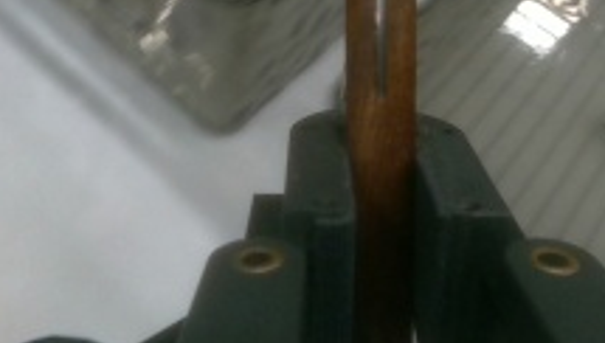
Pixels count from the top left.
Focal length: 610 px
Give me the depth of the brown handle at pixel (384,66). I need it in metres. -> 0.085 meters
depth from camera for the spot at pixel (12,80)
I need it in metres. -> 0.225 meters
Give me the direct distance from the brown handle at pixel (384,66) to the spot at pixel (299,23). I need it in metres. -> 0.124 meters
I want to know how far the spot at pixel (299,23) is from the camera. I need it in metres. -> 0.203 meters
